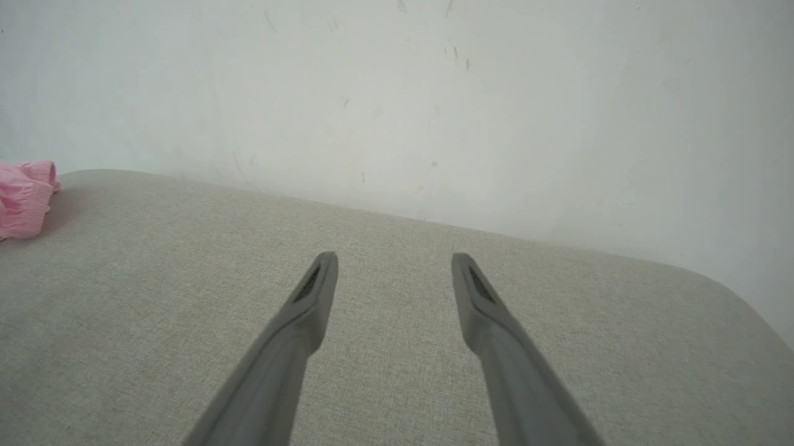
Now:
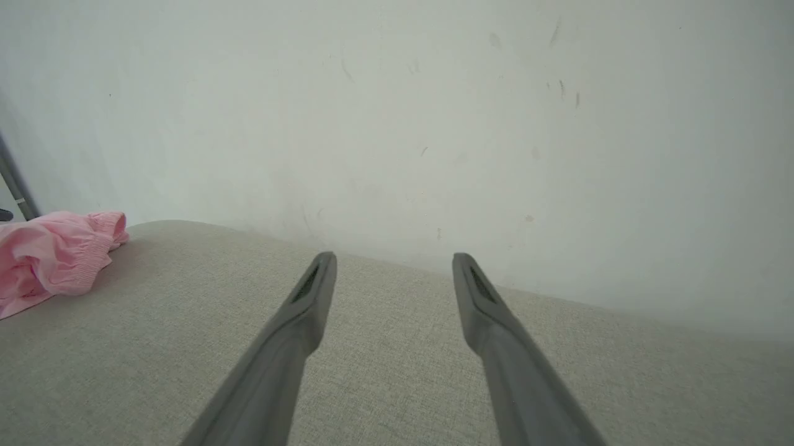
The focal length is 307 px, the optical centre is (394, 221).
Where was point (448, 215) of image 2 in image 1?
[370, 160]
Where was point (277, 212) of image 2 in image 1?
[209, 158]
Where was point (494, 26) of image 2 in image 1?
out of view
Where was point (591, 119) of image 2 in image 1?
[477, 82]
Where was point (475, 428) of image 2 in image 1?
[372, 298]
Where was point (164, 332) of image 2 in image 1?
[125, 260]
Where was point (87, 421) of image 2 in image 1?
[77, 323]
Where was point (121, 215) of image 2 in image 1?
[51, 164]
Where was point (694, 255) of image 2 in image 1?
[549, 189]
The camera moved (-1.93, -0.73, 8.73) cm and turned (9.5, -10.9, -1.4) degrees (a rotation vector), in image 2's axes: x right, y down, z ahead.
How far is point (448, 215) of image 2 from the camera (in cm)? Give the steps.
In image 1: (370, 160)
Lens distortion: small
With the camera's turn undone = (370, 160) rotated by (-9.5, 10.9, 1.4) degrees = (429, 212)
Parallax in x = 429 - 448 = -19 px
Pixels from centre = 429 - 394 = 35 px
Depth = (focal length · move right - pixels from centre · move ahead) / parallax = (307 · (-1.93) - 35 · 8.73) / (-19) = (-592.51 - 305.55) / (-19) = -898.06 / (-19) = 47.3 cm
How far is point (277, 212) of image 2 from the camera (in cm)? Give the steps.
In image 1: (209, 158)
Lens distortion: small
With the camera's turn undone = (209, 158) rotated by (-9.5, 10.9, 1.4) degrees = (285, 210)
Parallax in x = 285 - 277 = 8 px, too small to triangulate
Depth ≈ 62.0 cm
